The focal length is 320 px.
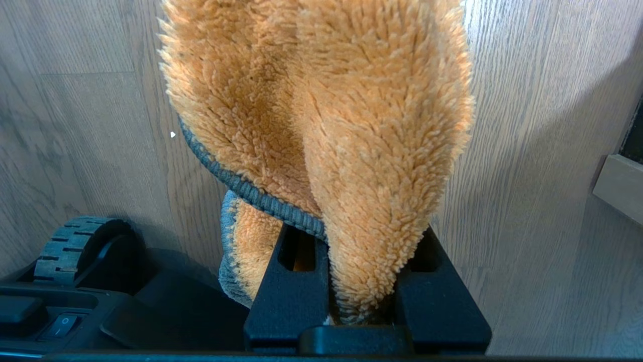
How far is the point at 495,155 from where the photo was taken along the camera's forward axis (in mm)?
426

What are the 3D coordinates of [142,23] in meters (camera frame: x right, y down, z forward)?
(-0.211, -0.187, 0.378)

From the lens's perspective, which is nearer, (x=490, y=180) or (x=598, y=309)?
(x=490, y=180)

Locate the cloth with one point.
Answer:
[321, 126]

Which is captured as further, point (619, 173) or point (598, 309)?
point (598, 309)

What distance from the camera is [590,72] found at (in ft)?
1.255

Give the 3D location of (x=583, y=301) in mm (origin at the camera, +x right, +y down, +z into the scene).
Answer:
(451, 205, 547)

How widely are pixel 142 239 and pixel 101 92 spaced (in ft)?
0.750

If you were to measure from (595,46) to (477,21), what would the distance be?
0.145 meters

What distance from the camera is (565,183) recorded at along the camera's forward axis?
447 mm

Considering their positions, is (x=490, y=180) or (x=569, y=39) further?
(x=490, y=180)

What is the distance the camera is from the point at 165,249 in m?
0.519

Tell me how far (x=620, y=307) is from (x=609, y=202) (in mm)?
273

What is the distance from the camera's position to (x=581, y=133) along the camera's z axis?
0.415 m

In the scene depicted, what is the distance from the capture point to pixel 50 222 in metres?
0.505

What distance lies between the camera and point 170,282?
475mm

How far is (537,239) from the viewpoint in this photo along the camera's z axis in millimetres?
486

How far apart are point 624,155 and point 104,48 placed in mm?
675
